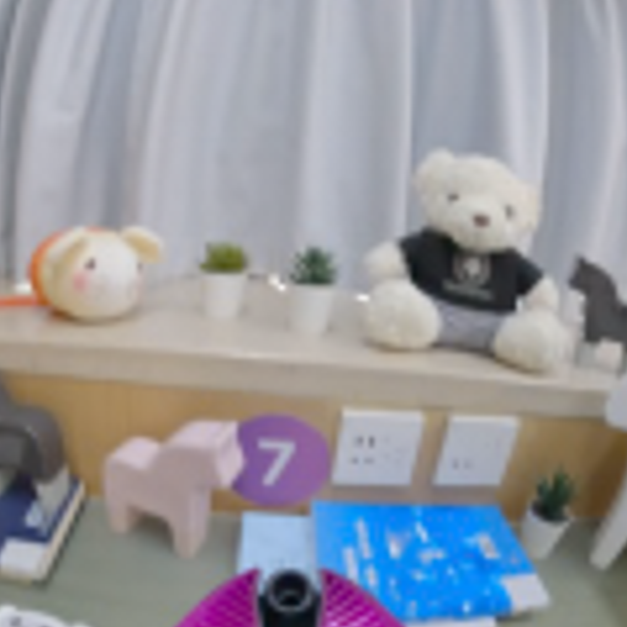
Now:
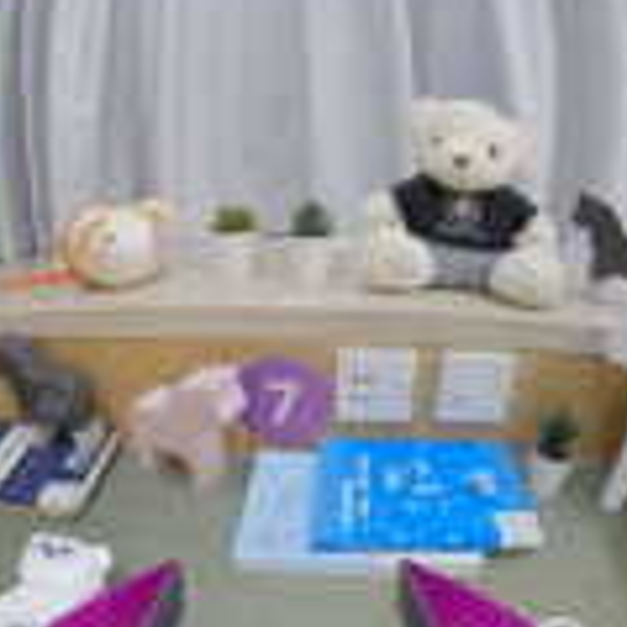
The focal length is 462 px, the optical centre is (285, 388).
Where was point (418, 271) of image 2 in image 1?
[427, 329]
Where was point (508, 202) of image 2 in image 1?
[514, 265]
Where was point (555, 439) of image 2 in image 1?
[554, 502]
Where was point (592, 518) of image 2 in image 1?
[585, 576]
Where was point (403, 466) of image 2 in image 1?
[402, 532]
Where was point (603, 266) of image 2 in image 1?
[594, 329]
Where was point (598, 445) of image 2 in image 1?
[584, 504]
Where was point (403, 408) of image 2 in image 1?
[403, 471]
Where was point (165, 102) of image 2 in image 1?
[154, 123]
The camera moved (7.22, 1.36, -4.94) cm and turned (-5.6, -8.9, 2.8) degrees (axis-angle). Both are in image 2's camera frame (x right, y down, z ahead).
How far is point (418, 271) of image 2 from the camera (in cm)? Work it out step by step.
In image 1: (427, 329)
Lens distortion: too large to triangulate
Depth by eye ≈ 50.2 cm
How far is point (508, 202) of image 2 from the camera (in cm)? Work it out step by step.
In image 1: (514, 265)
Lens distortion: too large to triangulate
Depth by eye ≈ 47.2 cm
